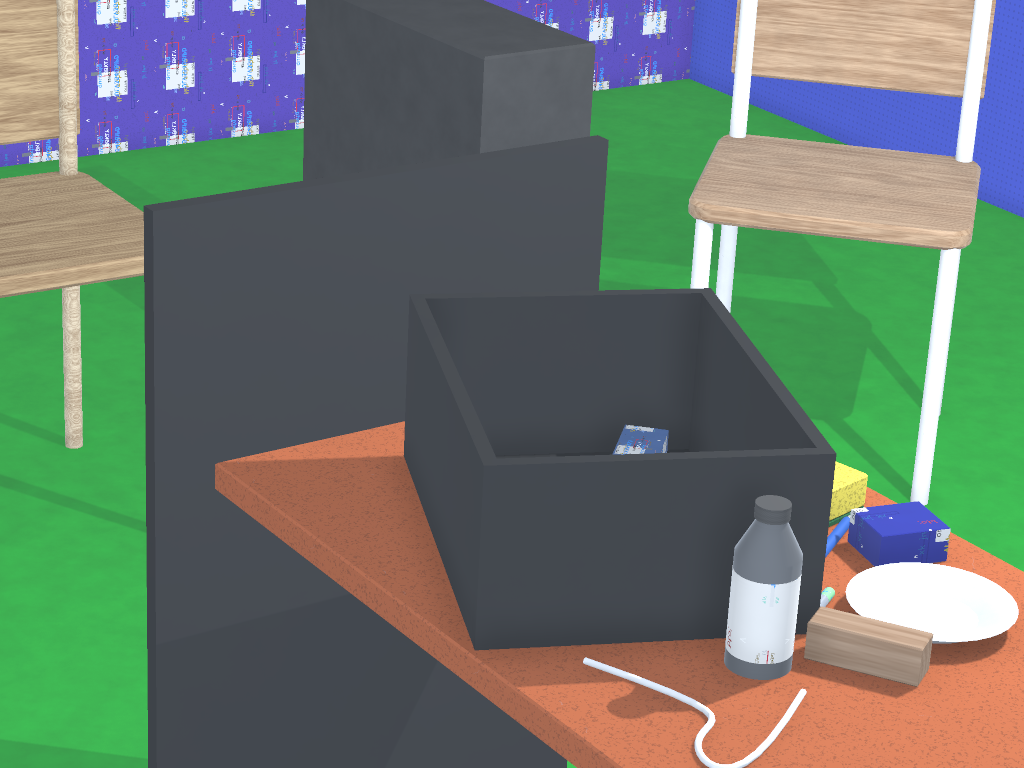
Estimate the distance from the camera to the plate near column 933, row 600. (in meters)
Roughly 2.17 m.

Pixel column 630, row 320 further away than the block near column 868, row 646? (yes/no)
Yes.

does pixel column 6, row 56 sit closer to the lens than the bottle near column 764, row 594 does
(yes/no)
No.

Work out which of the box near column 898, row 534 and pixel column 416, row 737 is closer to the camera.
The box near column 898, row 534.

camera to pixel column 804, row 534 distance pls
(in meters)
Roughly 2.07 m.

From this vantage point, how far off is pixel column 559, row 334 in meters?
Roughly 2.38 m.

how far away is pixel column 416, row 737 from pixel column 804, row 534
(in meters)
Roughly 0.86 m.

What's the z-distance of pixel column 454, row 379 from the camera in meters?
Roughly 2.16 m.

